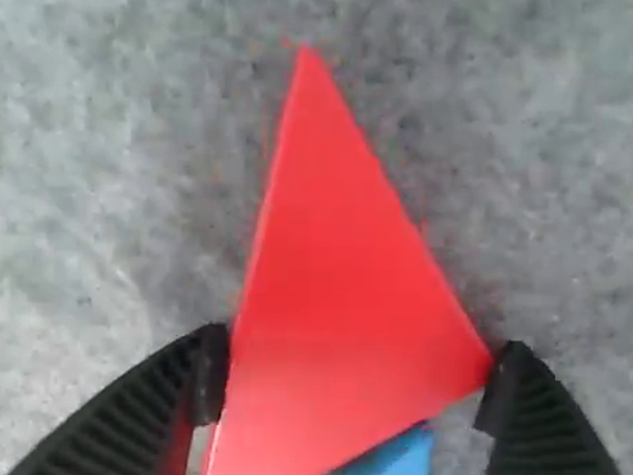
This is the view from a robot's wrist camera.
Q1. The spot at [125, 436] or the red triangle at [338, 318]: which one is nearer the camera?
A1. The spot at [125, 436]

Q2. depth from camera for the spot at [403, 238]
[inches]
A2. 4.3 in

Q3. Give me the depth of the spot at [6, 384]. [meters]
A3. 0.125 m

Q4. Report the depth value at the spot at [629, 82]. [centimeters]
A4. 10.9 cm

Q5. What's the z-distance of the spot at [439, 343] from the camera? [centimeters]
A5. 11.4 cm

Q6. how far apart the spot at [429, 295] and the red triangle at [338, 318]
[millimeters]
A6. 16 mm

